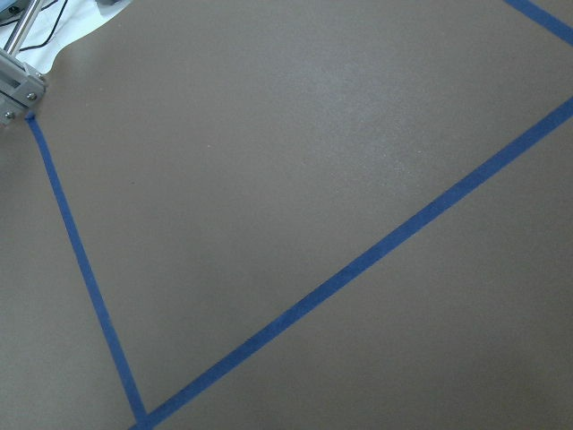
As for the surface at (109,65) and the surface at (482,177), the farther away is the surface at (109,65).
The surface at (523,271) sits 24.2 cm from the camera.
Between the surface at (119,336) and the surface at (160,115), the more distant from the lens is the surface at (160,115).
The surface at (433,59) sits 30.8 cm from the camera.
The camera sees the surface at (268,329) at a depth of 28.7 cm.
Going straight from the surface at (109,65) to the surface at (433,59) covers 33.2 cm.
